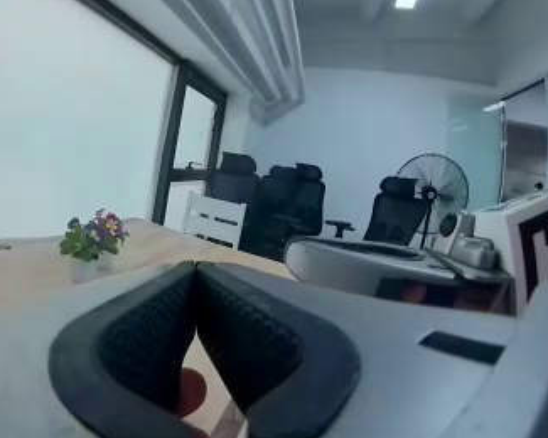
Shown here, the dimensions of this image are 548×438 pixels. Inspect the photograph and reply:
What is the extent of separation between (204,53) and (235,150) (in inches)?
45.66

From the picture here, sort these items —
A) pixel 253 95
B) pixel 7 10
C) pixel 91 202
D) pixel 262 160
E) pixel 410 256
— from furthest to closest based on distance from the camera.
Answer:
pixel 262 160, pixel 253 95, pixel 91 202, pixel 7 10, pixel 410 256

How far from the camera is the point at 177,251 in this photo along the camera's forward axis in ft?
2.849

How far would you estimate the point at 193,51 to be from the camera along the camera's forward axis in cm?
137.1

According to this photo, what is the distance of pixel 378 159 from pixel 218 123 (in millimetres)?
2046

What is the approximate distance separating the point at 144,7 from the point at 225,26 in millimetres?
721

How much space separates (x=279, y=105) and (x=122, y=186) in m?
2.593

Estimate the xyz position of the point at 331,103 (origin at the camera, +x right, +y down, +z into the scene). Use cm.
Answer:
(81.9, -145.5, 321.4)

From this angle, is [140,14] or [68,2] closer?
[68,2]

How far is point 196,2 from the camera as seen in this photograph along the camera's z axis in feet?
3.458

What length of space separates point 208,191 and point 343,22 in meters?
3.038

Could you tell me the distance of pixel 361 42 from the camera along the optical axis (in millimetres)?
3040

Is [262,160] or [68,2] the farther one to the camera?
[262,160]

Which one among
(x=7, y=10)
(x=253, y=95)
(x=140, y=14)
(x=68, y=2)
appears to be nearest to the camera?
(x=7, y=10)

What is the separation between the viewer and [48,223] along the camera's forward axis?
906 mm

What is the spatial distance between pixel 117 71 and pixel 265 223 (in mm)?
1727

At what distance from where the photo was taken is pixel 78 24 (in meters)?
0.676

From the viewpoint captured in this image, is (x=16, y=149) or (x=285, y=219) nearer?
(x=16, y=149)

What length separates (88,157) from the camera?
1.035 meters

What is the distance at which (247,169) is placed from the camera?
206.9cm

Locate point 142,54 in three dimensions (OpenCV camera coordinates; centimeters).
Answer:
(-75.5, -98.0, 116.3)

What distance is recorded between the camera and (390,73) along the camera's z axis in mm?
3049

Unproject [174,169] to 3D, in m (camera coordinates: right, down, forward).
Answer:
(-0.756, -0.366, 1.840)
